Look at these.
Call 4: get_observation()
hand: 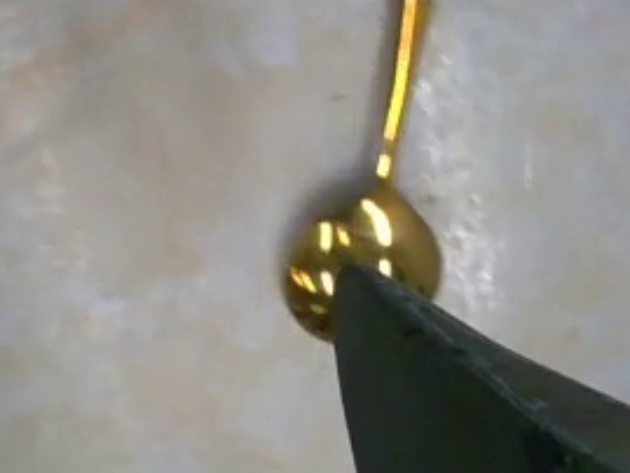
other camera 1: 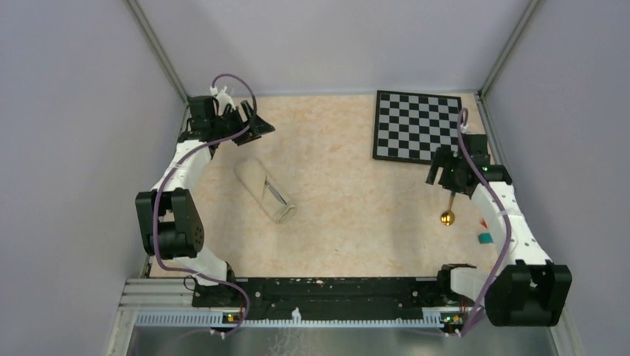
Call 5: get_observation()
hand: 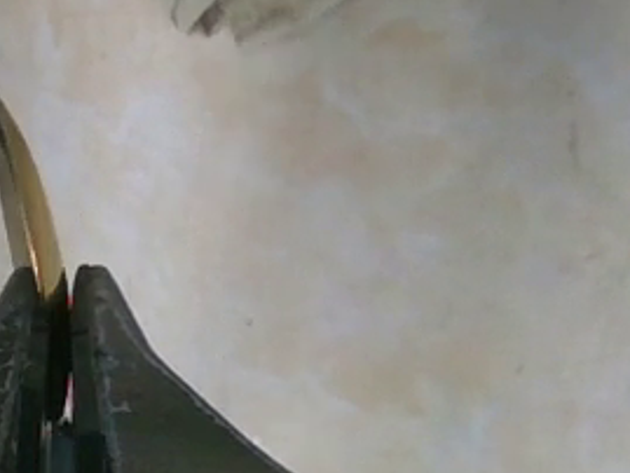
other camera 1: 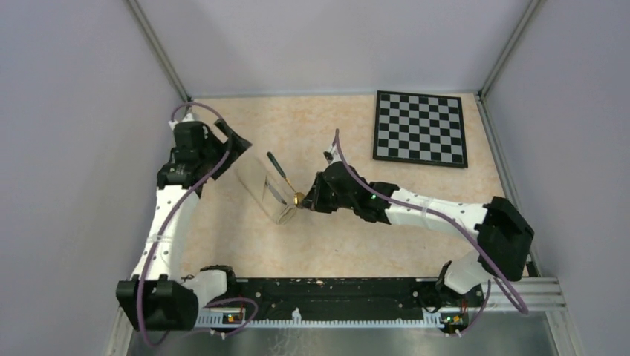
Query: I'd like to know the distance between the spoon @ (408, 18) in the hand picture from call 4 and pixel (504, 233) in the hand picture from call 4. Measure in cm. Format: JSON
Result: {"value_cm": 6.4}
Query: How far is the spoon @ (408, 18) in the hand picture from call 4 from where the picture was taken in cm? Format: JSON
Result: {"value_cm": 26.3}
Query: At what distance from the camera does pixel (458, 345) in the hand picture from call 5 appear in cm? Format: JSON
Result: {"value_cm": 28.9}
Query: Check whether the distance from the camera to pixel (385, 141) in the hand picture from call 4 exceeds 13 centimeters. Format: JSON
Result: {"value": true}
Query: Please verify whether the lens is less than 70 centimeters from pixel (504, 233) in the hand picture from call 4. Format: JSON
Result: {"value": true}
